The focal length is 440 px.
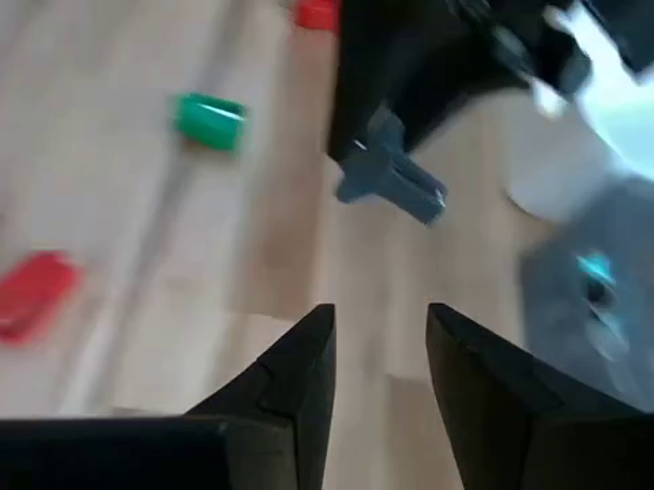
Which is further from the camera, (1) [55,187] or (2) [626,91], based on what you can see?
(2) [626,91]

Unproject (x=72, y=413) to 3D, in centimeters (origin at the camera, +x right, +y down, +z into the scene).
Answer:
(-10.0, 6.6, 17.6)

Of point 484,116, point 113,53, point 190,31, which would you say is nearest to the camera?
point 113,53

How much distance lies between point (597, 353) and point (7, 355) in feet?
0.845

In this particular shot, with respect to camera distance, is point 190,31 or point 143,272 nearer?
point 143,272

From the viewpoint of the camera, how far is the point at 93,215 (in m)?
0.211

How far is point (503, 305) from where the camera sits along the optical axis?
26.7 cm

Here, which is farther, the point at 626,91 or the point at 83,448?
the point at 626,91

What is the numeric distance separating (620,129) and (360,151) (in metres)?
0.320

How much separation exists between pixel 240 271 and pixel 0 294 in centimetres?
9.6

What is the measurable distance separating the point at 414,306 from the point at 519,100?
189 mm

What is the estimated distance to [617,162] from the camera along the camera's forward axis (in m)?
0.238

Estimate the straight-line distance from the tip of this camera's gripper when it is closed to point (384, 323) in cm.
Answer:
13.0

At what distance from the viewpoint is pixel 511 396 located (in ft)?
0.203

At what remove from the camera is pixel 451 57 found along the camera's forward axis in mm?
192

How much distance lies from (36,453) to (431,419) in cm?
21.2

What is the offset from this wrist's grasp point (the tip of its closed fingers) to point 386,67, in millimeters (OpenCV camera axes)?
(7, -85, 55)

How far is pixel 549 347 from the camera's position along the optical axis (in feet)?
0.782

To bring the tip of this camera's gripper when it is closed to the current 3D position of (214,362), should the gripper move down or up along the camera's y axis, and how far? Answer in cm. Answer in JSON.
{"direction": "down", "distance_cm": 3.4}

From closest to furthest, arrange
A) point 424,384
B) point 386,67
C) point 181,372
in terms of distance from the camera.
1. point 386,67
2. point 181,372
3. point 424,384

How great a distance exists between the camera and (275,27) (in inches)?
12.11

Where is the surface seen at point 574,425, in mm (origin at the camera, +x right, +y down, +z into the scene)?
(28, 20, 48)

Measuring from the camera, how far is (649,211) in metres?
0.261

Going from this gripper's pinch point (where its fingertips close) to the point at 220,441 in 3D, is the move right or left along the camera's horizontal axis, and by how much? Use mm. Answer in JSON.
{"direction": "left", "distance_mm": 24}

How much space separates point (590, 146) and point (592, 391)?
0.744ft

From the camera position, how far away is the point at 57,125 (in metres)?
0.225

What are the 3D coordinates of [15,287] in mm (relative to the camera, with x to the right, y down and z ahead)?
(-118, 16, 170)
